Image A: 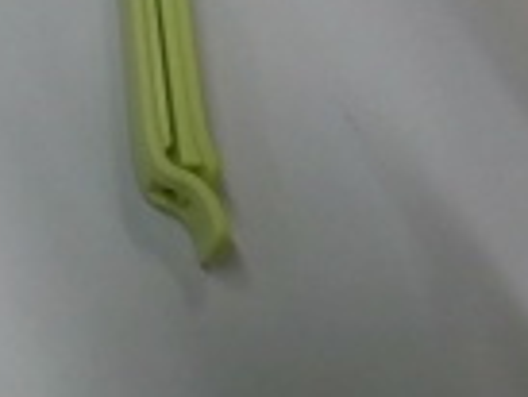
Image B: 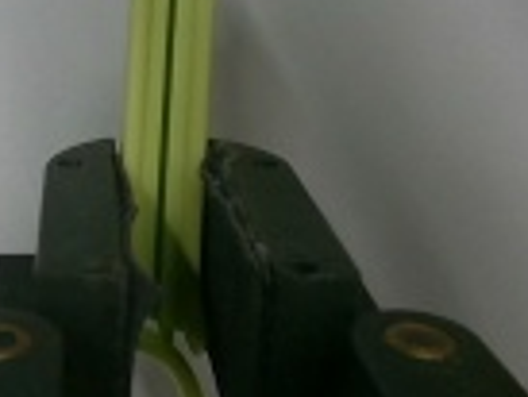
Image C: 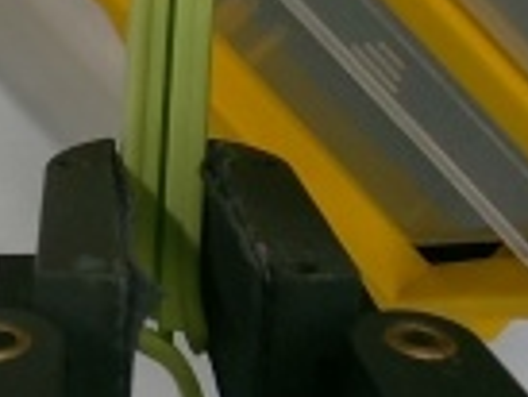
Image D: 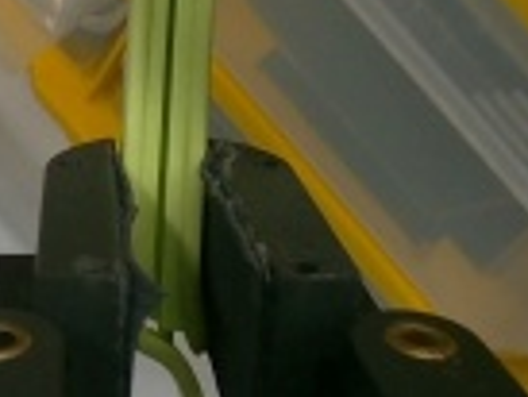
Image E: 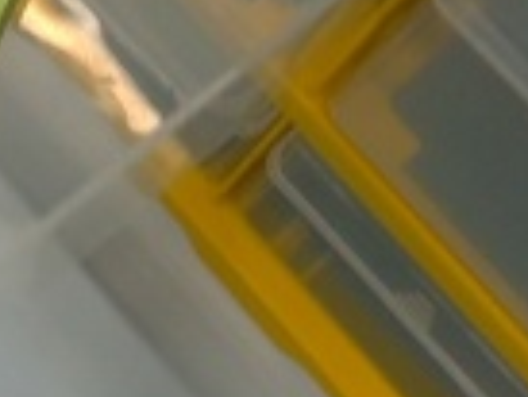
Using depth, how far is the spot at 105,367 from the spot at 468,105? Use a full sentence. From the spot at 105,367 to the spot at 468,105 it is 7 inches.
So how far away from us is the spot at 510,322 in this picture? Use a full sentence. In this image, the depth of the spot at 510,322 is roughly 9 inches.
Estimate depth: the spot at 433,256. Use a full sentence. The estimated depth of the spot at 433,256 from the camera is 9 inches.
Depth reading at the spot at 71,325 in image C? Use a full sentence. The distance between the lens and the spot at 71,325 in image C is 3 inches.
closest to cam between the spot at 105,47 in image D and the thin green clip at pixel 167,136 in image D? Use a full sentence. Of the spot at 105,47 in image D and the thin green clip at pixel 167,136 in image D, nearest the camera position is the thin green clip at pixel 167,136 in image D.
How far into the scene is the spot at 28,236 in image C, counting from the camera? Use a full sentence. Seen from the camera, the spot at 28,236 in image C lies at a depth of 10 inches.
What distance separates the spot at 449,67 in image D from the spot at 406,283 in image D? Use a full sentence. distance from the spot at 449,67 in image D to the spot at 406,283 in image D is roughly 3 inches
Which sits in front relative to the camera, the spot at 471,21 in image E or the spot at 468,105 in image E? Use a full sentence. In the depth comparison of the spot at 471,21 in image E and the spot at 468,105 in image E, the closer one is the spot at 471,21 in image E.
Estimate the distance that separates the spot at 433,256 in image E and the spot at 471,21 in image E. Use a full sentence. distance from the spot at 433,256 in image E to the spot at 471,21 in image E is roughly 3 inches
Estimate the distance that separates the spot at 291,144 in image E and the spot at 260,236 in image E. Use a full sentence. As the crow flies, the spot at 291,144 in image E to the spot at 260,236 in image E is 3 inches.
